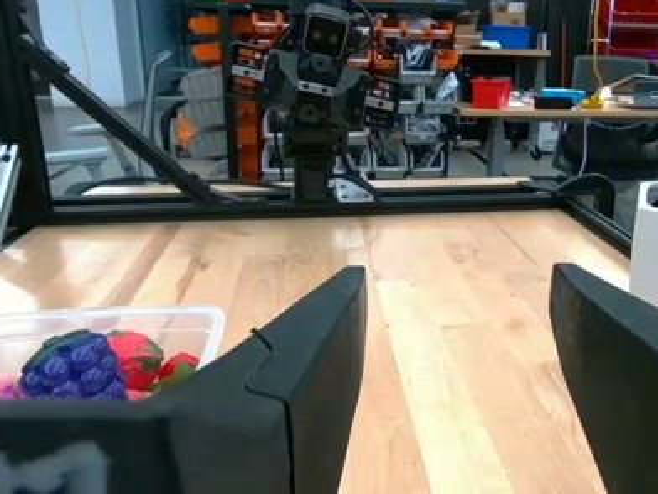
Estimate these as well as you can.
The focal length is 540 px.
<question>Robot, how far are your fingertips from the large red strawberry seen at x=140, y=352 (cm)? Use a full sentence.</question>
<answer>The large red strawberry seen at x=140, y=352 is located 30.4 cm from the end effector's fingertips.</answer>
